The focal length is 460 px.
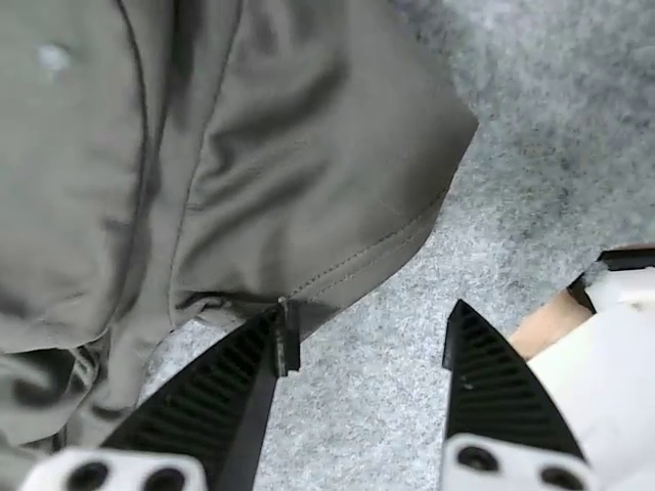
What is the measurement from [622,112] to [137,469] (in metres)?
0.167

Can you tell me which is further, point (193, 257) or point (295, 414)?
point (295, 414)

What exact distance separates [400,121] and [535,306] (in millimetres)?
90

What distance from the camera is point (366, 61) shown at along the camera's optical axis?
5.68 inches

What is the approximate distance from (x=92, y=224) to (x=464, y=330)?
132mm

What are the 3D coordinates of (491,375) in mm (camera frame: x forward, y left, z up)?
(95, -36, -28)

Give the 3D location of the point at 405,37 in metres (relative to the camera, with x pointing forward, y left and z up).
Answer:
(0.142, -0.028, 0.062)

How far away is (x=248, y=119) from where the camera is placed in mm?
154

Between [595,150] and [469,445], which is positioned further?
[595,150]

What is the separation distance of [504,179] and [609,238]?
0.046 meters

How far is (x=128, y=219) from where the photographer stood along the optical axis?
16.8 centimetres

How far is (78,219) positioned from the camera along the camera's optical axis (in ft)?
0.554

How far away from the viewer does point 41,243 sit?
0.172 m

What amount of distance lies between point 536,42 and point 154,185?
13.3 centimetres

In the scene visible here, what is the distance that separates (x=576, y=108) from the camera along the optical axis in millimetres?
151

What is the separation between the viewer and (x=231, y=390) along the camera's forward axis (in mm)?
97

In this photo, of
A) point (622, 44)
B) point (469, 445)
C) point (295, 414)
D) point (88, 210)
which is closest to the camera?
point (469, 445)

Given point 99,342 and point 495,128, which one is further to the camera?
point 99,342

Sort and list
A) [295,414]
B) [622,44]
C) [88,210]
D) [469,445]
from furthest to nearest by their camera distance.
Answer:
[295,414]
[88,210]
[622,44]
[469,445]

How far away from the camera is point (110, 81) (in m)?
0.153

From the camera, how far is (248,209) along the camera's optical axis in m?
0.164

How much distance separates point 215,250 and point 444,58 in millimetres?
100

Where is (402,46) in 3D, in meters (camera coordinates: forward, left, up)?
(0.142, -0.027, 0.059)
